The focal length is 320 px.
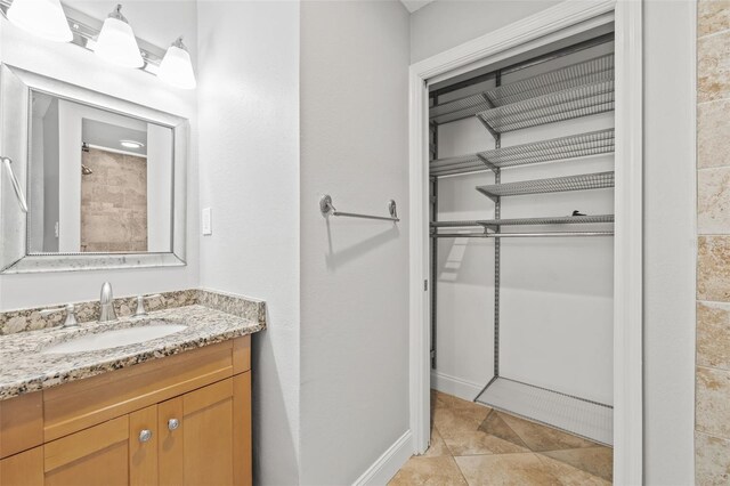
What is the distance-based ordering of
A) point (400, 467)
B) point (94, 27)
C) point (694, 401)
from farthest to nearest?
point (400, 467) → point (94, 27) → point (694, 401)

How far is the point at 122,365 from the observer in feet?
2.91

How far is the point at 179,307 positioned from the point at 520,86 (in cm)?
211

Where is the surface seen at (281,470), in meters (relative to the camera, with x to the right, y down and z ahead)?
(-0.32, 0.86, 1.21)

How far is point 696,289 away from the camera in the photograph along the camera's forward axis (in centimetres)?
102

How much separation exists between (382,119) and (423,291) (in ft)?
2.91

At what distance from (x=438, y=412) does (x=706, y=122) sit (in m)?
1.97

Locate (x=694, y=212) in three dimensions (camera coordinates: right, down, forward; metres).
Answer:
(1.05, -0.10, 1.02)

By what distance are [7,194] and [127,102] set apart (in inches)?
22.0

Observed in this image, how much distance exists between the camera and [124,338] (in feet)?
4.05

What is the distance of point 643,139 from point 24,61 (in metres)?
2.19

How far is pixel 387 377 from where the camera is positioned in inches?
60.9

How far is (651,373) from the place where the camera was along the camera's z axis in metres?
1.11

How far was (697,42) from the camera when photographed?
1013 millimetres

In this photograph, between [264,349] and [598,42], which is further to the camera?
[598,42]

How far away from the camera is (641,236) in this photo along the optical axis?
1.10 metres

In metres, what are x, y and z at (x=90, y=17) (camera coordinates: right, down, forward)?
(-1.10, -0.90, 1.28)

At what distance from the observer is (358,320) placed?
1.37 metres

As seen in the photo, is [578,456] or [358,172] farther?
[578,456]

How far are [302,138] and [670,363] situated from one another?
147 cm

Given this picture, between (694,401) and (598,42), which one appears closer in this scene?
(694,401)

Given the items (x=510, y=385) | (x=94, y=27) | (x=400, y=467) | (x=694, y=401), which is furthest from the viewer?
(x=510, y=385)

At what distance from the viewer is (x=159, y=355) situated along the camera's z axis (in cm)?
96
